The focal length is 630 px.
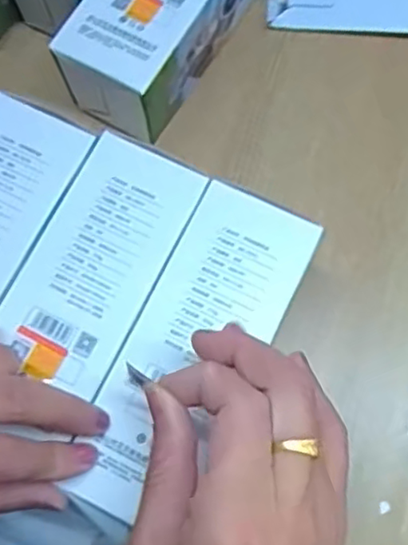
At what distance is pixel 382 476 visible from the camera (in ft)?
1.24

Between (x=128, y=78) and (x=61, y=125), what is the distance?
46 millimetres

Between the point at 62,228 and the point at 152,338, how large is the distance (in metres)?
0.08

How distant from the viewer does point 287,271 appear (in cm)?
33.3

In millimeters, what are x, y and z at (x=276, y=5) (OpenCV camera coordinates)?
(53, -193, 450)

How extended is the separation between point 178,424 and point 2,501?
107mm

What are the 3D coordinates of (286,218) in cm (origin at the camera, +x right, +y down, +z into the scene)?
(4.4, -2.9, 34.0)

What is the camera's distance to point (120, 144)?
1.163ft

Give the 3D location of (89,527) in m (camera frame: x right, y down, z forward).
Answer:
(-0.062, 0.137, 0.350)

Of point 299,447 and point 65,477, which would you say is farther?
point 65,477

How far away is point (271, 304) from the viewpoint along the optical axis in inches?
13.09

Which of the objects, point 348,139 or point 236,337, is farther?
point 348,139

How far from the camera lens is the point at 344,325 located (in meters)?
0.39

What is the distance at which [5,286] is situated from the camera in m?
0.34

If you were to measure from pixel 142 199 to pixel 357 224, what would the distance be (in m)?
0.15

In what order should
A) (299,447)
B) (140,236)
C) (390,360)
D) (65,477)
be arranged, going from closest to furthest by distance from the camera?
1. (299,447)
2. (65,477)
3. (140,236)
4. (390,360)

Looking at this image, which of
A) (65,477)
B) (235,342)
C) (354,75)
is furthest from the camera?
(354,75)

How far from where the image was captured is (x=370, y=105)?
0.43 metres

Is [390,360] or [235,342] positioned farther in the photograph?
[390,360]

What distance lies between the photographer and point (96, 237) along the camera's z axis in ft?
1.13

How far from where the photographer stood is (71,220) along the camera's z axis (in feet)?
1.14
